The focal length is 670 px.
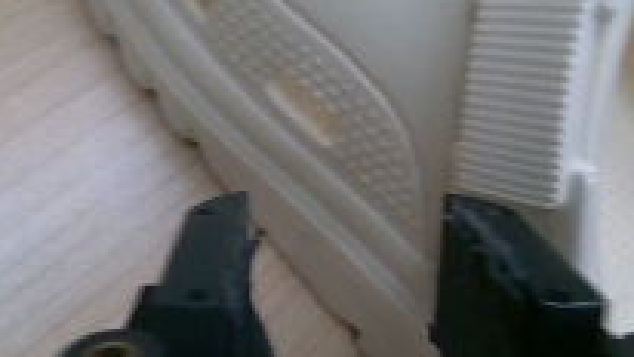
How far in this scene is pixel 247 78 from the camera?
136 mm

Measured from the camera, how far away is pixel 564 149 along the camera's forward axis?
0.098 m

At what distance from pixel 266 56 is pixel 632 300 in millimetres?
106

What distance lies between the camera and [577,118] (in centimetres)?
9.9

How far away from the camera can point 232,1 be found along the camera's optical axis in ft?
0.432

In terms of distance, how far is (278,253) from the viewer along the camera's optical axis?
16.1 cm

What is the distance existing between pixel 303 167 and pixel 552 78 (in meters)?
0.054

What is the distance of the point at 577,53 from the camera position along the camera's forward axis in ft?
0.316

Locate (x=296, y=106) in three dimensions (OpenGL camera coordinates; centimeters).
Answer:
(-0.4, 1.4, -13.3)

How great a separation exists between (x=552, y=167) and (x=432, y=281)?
0.111ft

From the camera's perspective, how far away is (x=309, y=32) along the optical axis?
125mm

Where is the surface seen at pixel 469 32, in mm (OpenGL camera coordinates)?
(24, 23, -110)

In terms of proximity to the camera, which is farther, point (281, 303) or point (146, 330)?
point (281, 303)

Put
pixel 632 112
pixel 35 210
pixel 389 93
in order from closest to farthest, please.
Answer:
1. pixel 389 93
2. pixel 35 210
3. pixel 632 112

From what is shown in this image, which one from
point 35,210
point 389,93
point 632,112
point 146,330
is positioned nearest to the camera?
point 146,330

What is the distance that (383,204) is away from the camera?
0.412 feet

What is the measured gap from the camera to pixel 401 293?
131mm

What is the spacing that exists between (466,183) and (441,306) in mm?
19

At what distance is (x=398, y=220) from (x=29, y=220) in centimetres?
8.0

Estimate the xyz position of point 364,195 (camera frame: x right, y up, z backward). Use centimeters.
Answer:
(0.9, -0.3, -13.1)

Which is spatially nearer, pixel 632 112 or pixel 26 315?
pixel 26 315

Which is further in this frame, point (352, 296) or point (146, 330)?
point (352, 296)

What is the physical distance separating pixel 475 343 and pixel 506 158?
0.025 m
